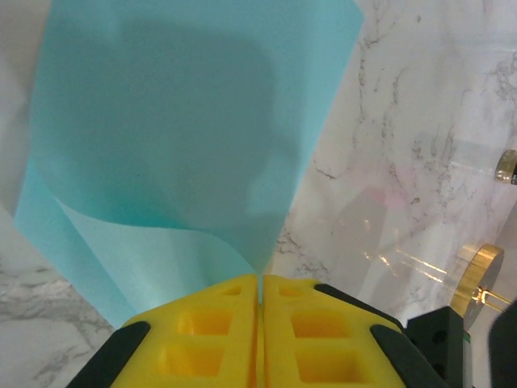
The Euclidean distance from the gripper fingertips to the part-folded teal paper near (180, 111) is 6cm.
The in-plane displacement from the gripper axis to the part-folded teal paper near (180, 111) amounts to 2cm left and 5cm up.
